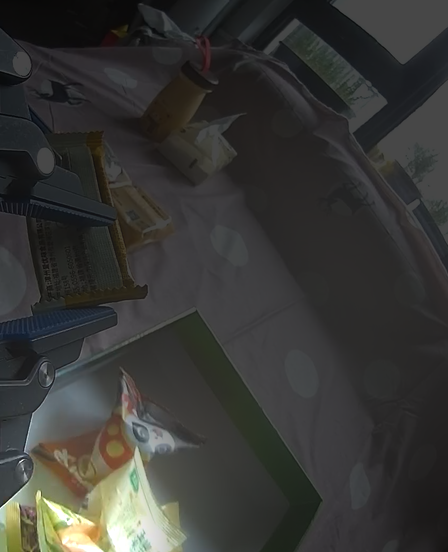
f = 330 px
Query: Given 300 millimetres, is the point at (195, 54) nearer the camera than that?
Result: No.
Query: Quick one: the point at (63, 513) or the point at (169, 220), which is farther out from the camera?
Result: The point at (169, 220).
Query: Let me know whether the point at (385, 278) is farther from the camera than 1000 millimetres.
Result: No.
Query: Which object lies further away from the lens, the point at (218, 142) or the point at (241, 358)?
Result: The point at (218, 142).
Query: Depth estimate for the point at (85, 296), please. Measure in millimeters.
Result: 107 millimetres.
